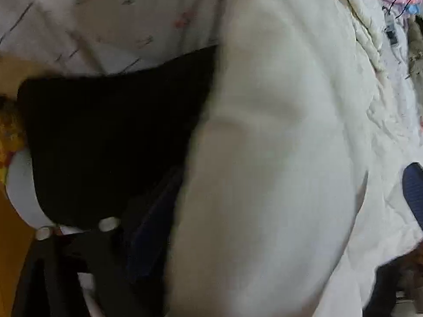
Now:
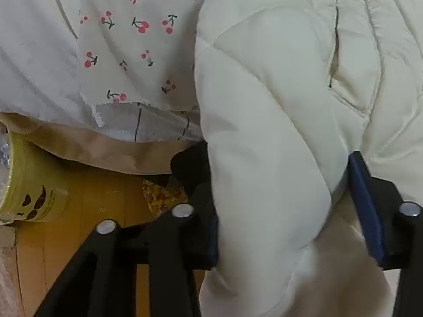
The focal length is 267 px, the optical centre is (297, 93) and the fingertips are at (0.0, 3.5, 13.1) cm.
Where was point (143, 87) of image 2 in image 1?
out of view
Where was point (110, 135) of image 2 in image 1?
out of view
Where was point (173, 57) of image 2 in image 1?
out of view
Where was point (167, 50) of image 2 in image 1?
out of view
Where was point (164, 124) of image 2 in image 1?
[41, 41]
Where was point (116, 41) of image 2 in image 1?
out of view
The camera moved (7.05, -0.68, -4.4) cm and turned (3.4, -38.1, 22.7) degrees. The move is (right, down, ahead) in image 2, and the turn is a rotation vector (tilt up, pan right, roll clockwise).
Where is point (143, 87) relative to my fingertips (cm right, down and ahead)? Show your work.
In image 1: out of view, so can't triangulate
Estimated depth ≈ 20.1 cm
Right of the camera ≈ -13.1 cm
Down from the camera ≈ -0.6 cm
From the fingertips = (right, down, depth) - fingertips = (-13.1, -0.6, 20.1) - (0.0, 3.5, 13.1) = (-13.1, -4.1, 7.0) cm
Between the fingers? no
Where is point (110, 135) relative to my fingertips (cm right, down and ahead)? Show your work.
In image 1: out of view, so can't triangulate
Estimated depth ≈ 24.3 cm
Right of the camera ≈ -21.0 cm
Down from the camera ≈ 4.6 cm
From the fingertips = (right, down, depth) - fingertips = (-21.0, 4.6, 24.3) - (0.0, 3.5, 13.1) = (-21.0, 1.1, 11.2) cm
Between the fingers? no
